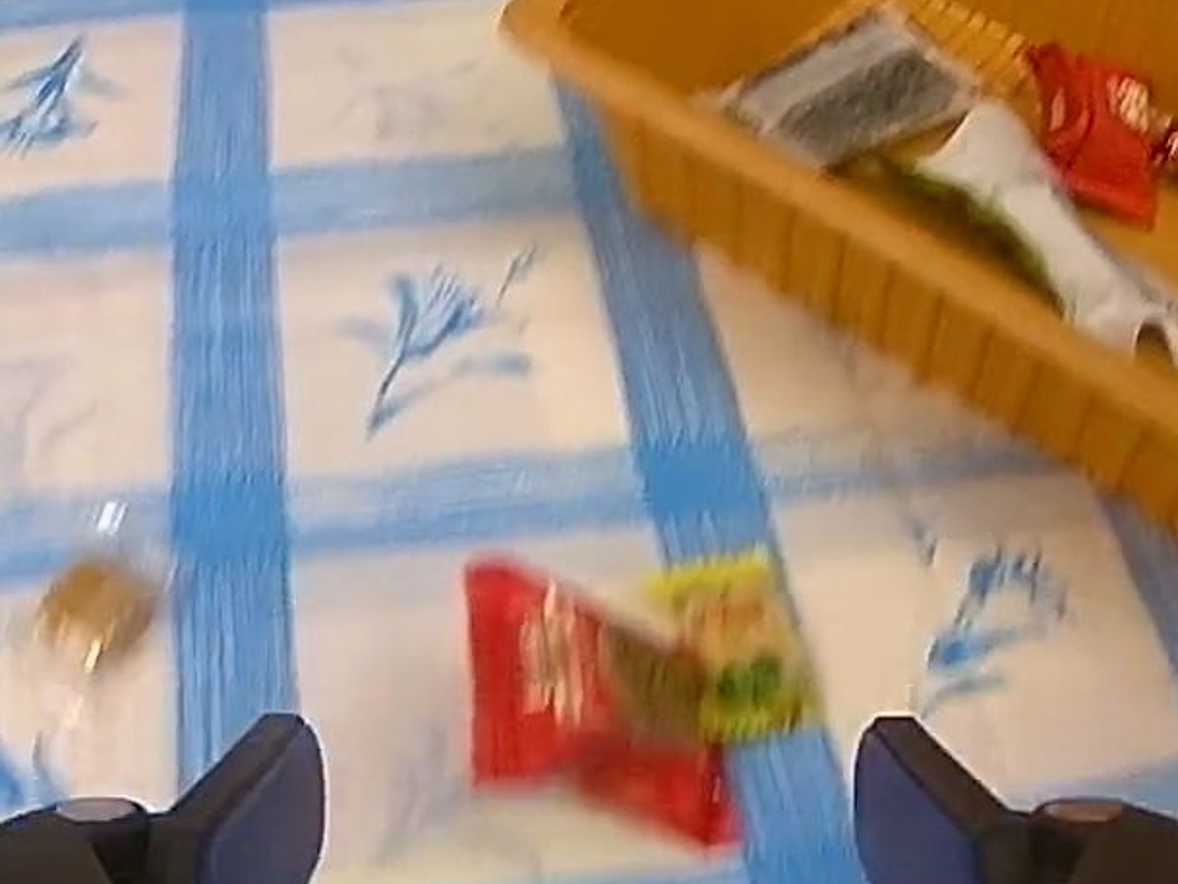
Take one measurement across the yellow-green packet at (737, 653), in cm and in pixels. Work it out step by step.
Actual size ≈ 4.3 cm
Edges: (707, 558), (764, 737)
Size in the image = √((764 − 707)² + (737 − 558)²) = 188 px
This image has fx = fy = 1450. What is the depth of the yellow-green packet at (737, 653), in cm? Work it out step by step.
Distance = focal length × actual size ÷ size in the image = 1450 × 4.3 ÷ 188 = 33.2 cm
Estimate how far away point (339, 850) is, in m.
0.286
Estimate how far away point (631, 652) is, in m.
0.281
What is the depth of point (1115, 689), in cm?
32.0
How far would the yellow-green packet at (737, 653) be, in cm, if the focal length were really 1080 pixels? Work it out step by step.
Distance = focal length × actual size ÷ size in the image = 1080 × 4.3 ÷ 188 = 24.7 cm
